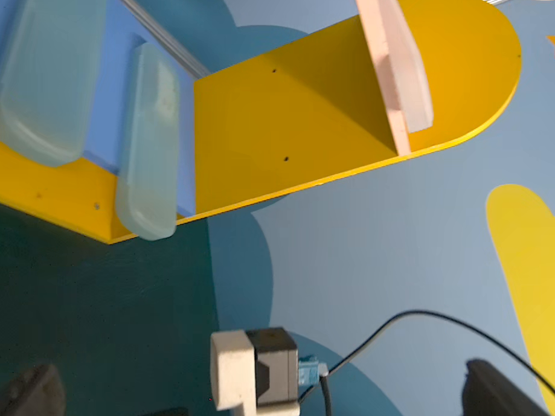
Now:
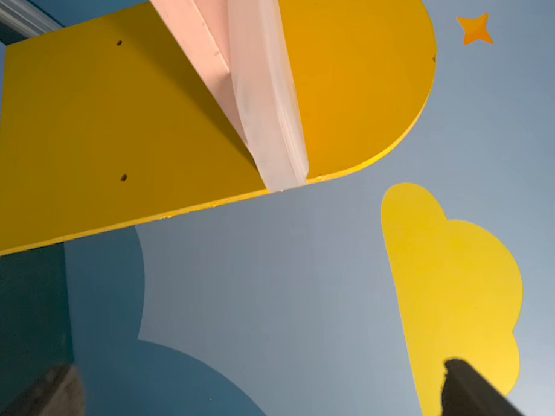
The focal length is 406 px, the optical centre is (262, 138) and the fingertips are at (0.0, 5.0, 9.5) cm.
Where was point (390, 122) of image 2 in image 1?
[489, 101]
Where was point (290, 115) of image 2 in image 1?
[423, 78]
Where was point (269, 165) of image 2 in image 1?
[410, 107]
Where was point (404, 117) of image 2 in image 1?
[501, 96]
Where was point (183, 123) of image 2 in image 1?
[326, 118]
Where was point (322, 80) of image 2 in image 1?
[432, 78]
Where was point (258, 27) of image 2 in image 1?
[401, 27]
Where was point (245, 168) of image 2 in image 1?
[378, 145]
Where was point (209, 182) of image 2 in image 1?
[350, 155]
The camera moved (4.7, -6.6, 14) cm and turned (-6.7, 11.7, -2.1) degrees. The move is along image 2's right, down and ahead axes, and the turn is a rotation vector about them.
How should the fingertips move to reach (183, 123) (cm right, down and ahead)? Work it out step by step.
Same point in image 1: (326, 118)
Lens distortion: small
Corrected for the turn = (326, 118) rotated by (6.7, -11.7, 2.1) degrees = (244, 71)
Shift in x = 244 − 183 = 61 px
Pixels from centre = 244 − 262 = -18 px
Depth = (focal length × move right − pixels from centre × move ahead) ÷ shift = (406 × 4.7 − (-18) × 14) ÷ 61 = (1908.2 − (-252)) ÷ 61 = 2160.2 ÷ 61 = 35.4 cm
Right of the camera = (x − centre x) × depth ÷ focal length = (183 − 262) × 35.4 ÷ 406 = -6.9 cm
Down from the camera = (y − centre y) × depth ÷ focal length = (123 − 138) × 35.4 ÷ 406 = -1.3 cm
Offset = (right, down, depth) − fingertips = (-6.9, -1.3, 35.4) − (0.0, 5.0, 9.5) = (-6.9, -6.3, 25.9) cm
Between the fingers? no
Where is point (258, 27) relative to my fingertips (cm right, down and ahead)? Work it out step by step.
Same point in image 1: (401, 27)
Lens distortion: small
Corrected for the turn = (401, 27) rotated by (6.7, -11.7, 2.1) degrees = (321, -16)
Shift in x = 321 − 258 = 63 px
Pixels from centre = 321 − 262 = 59 px
Depth = (focal length × move right − pixels from centre × move ahead) ÷ shift = (406 × 4.7 − 59 × 14) ÷ 63 = (1908.2 − 826) ÷ 63 = 1082.2 ÷ 63 = 17.2 cm
Right of the camera ≈ -0.1 cm
Down from the camera ≈ -4.4 cm
Offset = (right, down, depth) − fingertips = (-0.1, -4.4, 17.2) − (0.0, 5.0, 9.5) = (-0.1, -9.4, 7.7) cm
Between the fingers? no
